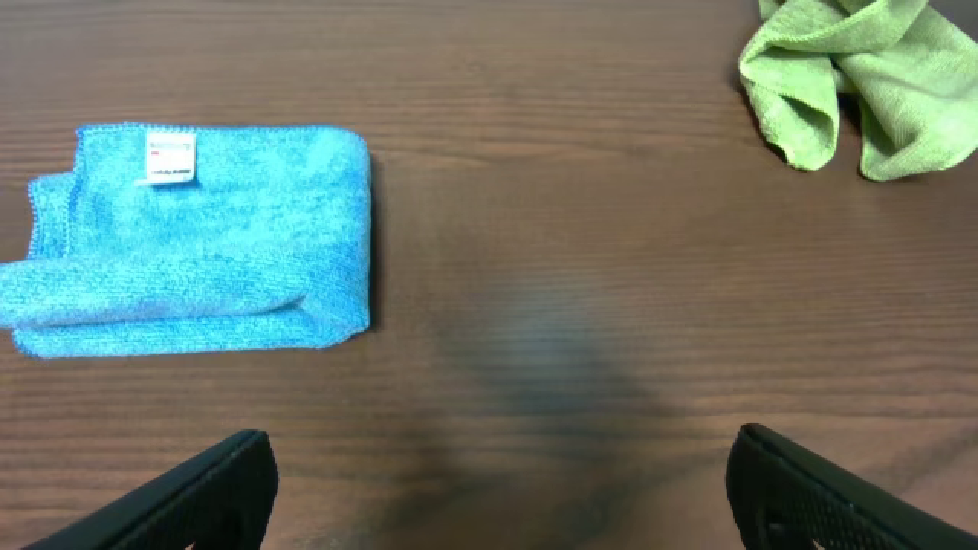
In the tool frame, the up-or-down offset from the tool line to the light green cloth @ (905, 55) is 6 cm up.
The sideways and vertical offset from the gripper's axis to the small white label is 16 cm left and 2 cm up.
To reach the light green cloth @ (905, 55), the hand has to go right.
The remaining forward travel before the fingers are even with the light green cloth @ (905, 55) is 27 cm.
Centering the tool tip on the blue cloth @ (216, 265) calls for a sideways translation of 12 cm left.
